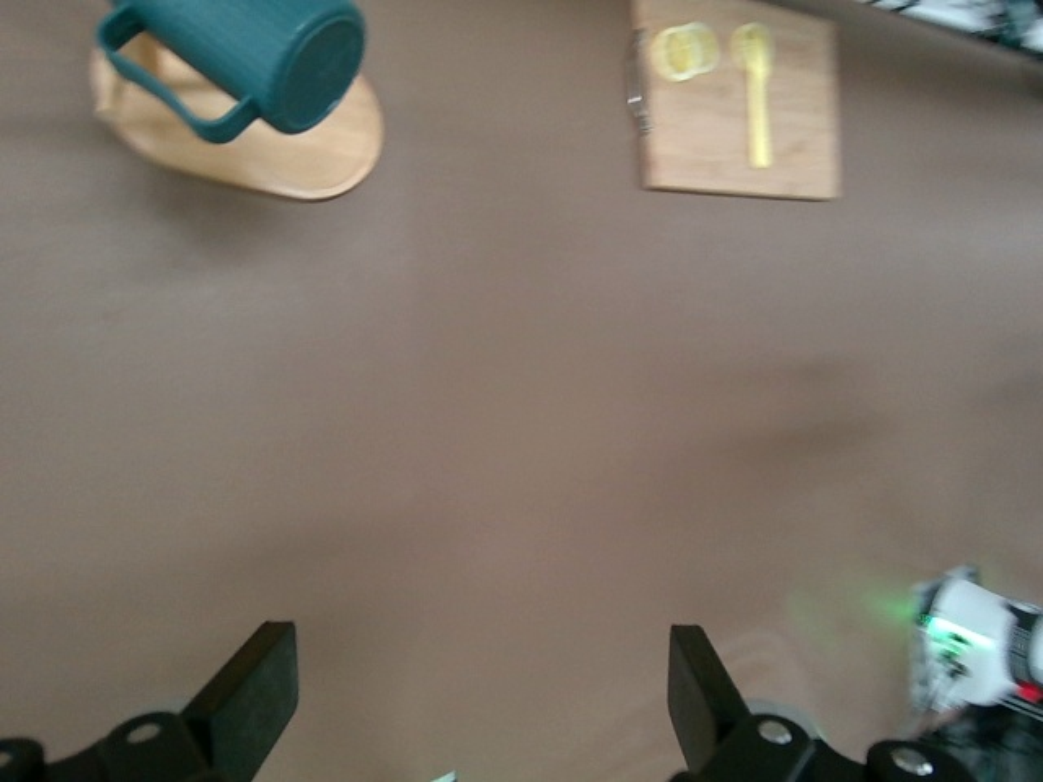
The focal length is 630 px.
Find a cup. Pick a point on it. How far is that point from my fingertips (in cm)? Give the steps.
Where the fingertips would meet: pixel (487, 636), depth ≈ 16.4 cm
Cup: pixel (284, 57), depth ≈ 30.1 cm
Forward = object depth − fingertip depth = 30.1 − 16.4 = 13.7 cm
Right of the fingertips ≈ -10.6 cm
Down from the fingertips ≈ -22.6 cm
Distance = √(forward² + right² + down²) = √(13.7² + (-10.6)² + (-22.6)²) = 28.5 cm
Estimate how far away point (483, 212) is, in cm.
64.7
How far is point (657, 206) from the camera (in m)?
0.752
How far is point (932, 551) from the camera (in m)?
1.070
